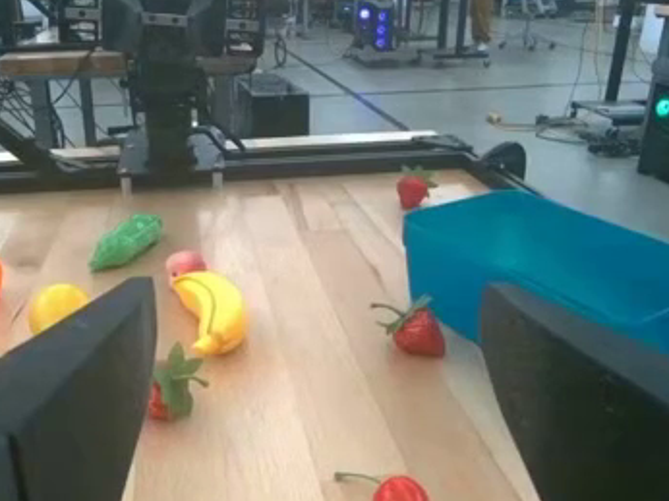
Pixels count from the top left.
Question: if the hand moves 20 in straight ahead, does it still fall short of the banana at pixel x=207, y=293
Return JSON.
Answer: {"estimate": false}

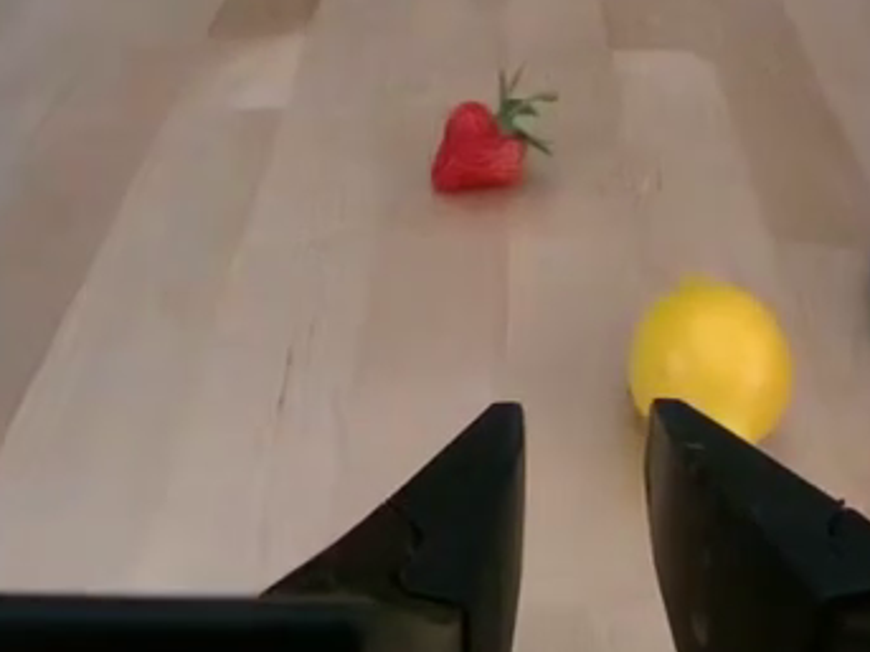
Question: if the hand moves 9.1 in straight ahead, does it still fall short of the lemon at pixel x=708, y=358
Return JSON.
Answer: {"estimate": false}

